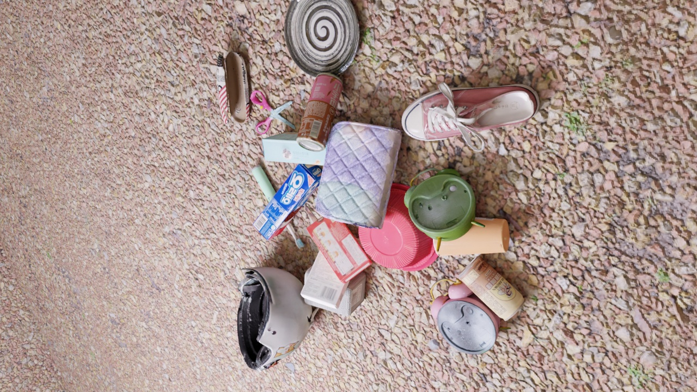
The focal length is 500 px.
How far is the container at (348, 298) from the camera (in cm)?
112.4
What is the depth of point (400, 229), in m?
0.972
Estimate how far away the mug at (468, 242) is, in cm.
90.8
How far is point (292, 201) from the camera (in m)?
1.090
